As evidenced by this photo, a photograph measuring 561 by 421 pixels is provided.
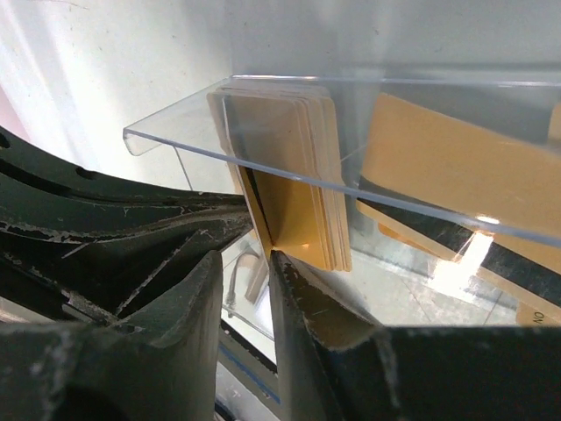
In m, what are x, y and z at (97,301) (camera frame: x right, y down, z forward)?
(-0.070, 0.035, 0.138)

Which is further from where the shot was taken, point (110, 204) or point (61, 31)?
point (61, 31)

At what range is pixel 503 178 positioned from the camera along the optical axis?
117 mm

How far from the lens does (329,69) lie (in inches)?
5.66

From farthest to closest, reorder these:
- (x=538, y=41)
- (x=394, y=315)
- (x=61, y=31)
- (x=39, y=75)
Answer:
(x=39, y=75) → (x=61, y=31) → (x=394, y=315) → (x=538, y=41)

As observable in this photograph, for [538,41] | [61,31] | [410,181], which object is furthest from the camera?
[61,31]

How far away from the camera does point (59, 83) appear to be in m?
0.36

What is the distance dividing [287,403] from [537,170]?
95 millimetres

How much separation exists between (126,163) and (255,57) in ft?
0.76

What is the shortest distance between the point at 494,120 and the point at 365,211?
66mm

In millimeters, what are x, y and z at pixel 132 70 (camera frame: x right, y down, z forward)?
(-99, -93, 243)

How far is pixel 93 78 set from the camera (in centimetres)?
29.4

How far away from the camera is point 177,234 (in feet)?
0.51

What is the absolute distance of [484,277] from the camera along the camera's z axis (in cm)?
14.8

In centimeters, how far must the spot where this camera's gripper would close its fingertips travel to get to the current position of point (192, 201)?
3.5

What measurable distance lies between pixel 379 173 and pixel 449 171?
24 mm

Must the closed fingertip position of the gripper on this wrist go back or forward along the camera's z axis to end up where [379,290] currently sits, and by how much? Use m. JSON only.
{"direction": "forward", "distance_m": 0.049}

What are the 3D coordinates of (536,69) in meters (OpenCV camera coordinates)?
(0.066, -0.036, 0.103)

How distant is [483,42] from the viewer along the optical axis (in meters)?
0.11

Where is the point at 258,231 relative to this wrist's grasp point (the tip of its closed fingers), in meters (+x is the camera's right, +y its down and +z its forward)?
(0.004, -0.009, 0.021)

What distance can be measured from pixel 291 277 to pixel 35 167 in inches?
3.71

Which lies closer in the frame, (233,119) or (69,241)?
(69,241)

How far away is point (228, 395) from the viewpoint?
2.017ft

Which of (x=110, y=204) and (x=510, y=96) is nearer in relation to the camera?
(x=510, y=96)

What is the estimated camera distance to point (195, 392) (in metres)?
0.08

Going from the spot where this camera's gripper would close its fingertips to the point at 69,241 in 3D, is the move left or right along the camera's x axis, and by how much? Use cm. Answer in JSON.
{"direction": "left", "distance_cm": 5.3}

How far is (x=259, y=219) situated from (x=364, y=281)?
7.1 centimetres
